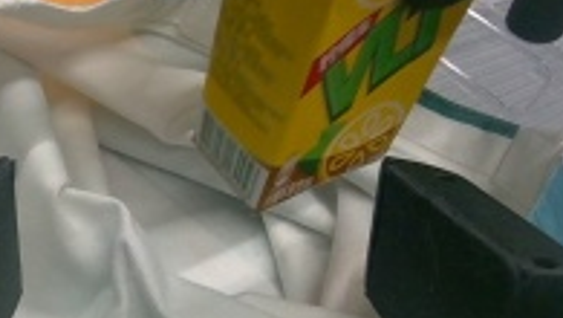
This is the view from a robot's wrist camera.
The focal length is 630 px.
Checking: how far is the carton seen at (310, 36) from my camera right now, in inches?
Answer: 6.8
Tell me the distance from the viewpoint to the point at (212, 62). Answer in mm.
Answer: 203
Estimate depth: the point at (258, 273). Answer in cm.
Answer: 28.8
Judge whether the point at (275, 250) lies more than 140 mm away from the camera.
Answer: yes
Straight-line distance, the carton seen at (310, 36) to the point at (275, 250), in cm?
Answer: 14.2
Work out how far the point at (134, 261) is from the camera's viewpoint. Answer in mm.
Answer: 198
